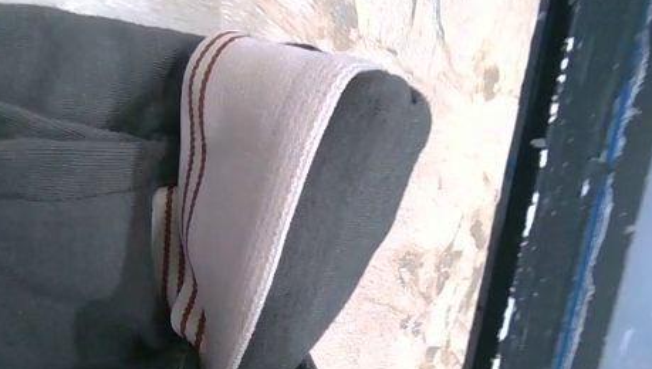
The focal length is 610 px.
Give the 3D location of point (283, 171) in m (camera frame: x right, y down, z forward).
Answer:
(-0.007, -0.002, 0.097)

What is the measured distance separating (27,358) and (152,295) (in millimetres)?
26

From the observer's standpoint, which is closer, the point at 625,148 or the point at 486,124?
the point at 486,124

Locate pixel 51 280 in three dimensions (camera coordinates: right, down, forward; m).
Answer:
(-0.051, 0.018, 0.108)

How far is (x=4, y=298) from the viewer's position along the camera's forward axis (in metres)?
0.103

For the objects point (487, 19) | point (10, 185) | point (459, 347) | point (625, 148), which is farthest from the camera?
point (625, 148)

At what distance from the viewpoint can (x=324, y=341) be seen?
188 millimetres

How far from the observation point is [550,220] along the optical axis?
27.7 cm

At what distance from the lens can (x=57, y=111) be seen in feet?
0.363

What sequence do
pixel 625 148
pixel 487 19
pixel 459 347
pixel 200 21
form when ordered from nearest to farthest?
1. pixel 200 21
2. pixel 487 19
3. pixel 459 347
4. pixel 625 148

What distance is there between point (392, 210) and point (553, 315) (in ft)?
0.713

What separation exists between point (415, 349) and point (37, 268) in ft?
0.504

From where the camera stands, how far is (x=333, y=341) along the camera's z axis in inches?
7.51

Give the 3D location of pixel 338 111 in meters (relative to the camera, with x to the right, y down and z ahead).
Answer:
(0.002, -0.011, 0.096)

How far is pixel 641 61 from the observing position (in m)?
0.304

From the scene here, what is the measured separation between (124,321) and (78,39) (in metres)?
0.055

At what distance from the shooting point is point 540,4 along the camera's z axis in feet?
0.815

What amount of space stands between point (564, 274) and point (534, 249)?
0.114 feet

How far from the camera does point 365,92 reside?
0.319ft

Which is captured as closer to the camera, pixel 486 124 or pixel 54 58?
pixel 54 58

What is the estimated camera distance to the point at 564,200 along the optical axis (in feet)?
0.931
